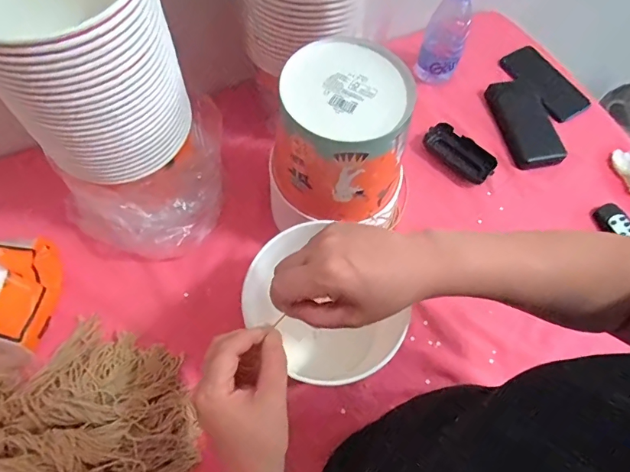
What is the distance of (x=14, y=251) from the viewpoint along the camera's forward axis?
1.702 ft

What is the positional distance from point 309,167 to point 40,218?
40.0 cm

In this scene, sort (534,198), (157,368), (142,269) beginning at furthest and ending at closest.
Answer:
(534,198) → (142,269) → (157,368)

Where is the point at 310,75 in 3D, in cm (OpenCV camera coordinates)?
(-0.5, -15.6, 41.9)

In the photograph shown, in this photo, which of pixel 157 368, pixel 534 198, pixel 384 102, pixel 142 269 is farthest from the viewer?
pixel 534 198

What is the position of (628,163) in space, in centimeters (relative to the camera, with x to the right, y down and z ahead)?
(46.9, -10.8, 64.7)

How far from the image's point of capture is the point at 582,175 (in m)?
0.644

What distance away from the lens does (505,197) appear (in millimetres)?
630

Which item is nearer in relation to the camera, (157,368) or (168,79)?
(168,79)

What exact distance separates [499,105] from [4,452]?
786 mm

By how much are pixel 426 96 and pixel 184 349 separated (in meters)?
0.518

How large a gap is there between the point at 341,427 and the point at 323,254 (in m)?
0.296

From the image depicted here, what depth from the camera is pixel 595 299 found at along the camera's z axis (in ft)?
1.028

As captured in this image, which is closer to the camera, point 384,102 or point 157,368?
point 384,102

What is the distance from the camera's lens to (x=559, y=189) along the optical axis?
0.637 metres

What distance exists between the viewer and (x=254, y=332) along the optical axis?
342mm

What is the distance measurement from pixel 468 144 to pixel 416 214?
0.430 ft

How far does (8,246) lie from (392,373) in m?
0.486

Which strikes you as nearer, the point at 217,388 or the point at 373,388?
the point at 217,388

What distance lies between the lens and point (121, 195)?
489 millimetres

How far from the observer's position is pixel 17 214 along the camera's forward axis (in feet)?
1.920

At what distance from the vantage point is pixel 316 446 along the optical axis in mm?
492

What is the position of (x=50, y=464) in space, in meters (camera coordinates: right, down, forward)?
(-0.240, 0.207, 0.391)
